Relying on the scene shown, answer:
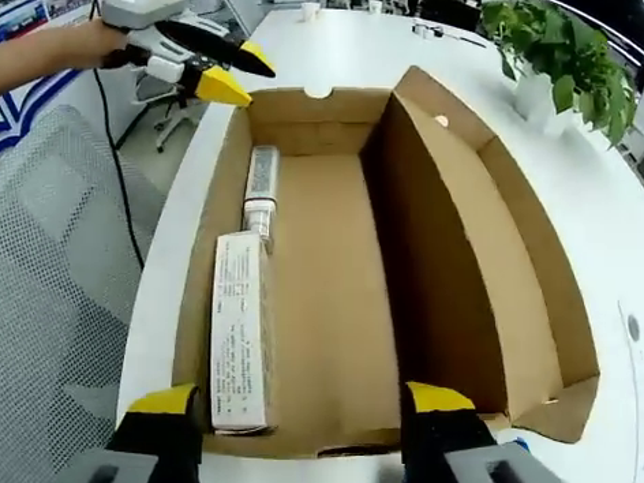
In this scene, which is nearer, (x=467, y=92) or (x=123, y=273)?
(x=123, y=273)

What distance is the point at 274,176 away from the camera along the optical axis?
26.3 centimetres

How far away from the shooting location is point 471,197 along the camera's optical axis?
203 millimetres

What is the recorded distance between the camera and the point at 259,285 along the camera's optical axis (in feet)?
0.526

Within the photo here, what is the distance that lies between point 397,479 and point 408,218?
0.201m

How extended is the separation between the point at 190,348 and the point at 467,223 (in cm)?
17.1

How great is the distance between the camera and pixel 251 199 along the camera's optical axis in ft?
0.795

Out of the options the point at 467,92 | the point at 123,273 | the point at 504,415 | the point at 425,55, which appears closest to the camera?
the point at 504,415

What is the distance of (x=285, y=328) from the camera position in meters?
0.206

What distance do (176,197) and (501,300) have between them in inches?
12.32

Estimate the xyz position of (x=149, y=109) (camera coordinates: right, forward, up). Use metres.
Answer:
(-1.438, 1.953, 1.164)

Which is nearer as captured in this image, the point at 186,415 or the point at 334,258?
the point at 186,415

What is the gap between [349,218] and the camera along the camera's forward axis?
268 millimetres

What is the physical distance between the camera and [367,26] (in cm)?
84.3

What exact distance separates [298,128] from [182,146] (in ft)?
5.384

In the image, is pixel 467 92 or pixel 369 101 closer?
pixel 369 101

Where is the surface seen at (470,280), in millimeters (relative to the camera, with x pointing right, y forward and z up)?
(84, 147, -21)

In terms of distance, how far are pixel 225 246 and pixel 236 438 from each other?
0.113 meters

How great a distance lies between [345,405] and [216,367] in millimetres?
97

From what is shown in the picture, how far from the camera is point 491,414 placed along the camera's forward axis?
0.334ft

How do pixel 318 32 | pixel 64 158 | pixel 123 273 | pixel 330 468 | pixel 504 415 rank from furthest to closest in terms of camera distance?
1. pixel 318 32
2. pixel 123 273
3. pixel 64 158
4. pixel 330 468
5. pixel 504 415

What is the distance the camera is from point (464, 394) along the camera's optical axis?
0.130 metres

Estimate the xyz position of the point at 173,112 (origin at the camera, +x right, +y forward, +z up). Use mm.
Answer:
(-957, 1591, 878)
